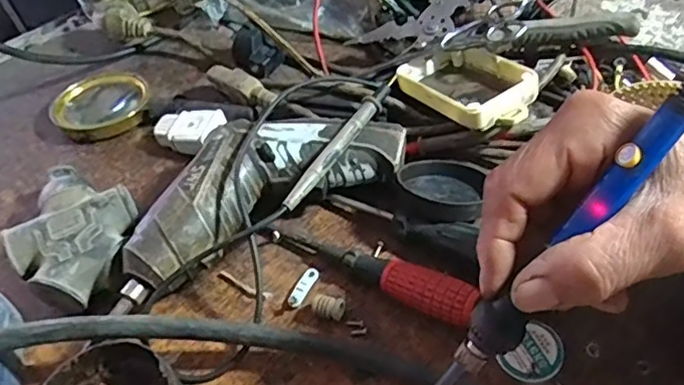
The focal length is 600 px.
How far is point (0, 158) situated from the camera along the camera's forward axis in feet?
1.474

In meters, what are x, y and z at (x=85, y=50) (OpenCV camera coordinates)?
(-0.210, -0.118, 0.529)

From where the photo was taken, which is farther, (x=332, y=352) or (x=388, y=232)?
(x=388, y=232)

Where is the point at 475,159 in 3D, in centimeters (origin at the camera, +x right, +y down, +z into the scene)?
(9.0, -2.2, 38.9)

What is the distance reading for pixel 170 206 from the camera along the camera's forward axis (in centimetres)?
33.6

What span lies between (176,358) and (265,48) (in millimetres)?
244

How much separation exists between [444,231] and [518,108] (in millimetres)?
103

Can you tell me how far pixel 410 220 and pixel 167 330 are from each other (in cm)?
13.9

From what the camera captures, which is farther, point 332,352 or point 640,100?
point 640,100

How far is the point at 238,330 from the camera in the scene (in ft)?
0.988

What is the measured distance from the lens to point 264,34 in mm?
469

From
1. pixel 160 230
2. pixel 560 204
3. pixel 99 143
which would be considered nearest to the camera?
pixel 560 204

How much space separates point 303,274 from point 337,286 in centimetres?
2.1

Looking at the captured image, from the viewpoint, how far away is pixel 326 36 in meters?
0.500

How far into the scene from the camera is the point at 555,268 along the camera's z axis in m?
0.208

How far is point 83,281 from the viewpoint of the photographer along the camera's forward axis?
33.7 cm

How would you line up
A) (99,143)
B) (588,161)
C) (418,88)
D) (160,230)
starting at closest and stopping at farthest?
(588,161) → (160,230) → (418,88) → (99,143)

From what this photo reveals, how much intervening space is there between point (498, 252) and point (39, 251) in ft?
0.834

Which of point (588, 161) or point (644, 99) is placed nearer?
point (588, 161)

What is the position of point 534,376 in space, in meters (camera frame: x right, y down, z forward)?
(0.094, 0.089, 0.277)

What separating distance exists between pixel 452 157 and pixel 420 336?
131 mm

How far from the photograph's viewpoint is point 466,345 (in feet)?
0.802

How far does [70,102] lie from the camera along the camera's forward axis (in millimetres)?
461
